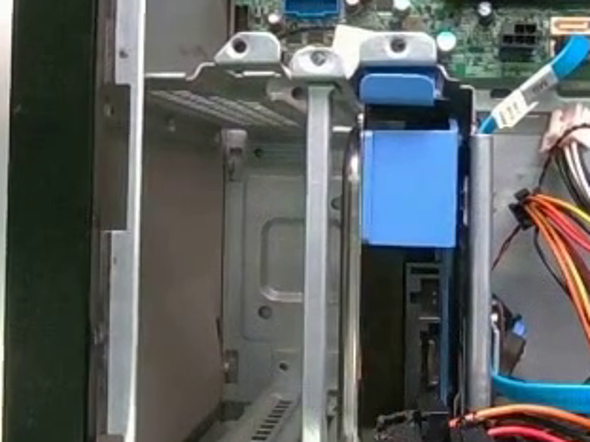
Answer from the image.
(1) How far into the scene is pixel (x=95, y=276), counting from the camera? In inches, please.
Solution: 6.4 inches.
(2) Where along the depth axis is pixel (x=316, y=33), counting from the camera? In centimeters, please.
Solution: 30.5 centimeters.
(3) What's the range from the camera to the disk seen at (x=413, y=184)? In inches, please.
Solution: 6.5 inches.
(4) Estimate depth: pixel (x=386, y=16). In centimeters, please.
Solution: 30.1 centimeters.
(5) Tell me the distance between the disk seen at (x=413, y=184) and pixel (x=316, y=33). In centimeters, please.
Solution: 15.8 centimeters.
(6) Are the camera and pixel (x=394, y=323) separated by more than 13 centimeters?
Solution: Yes.
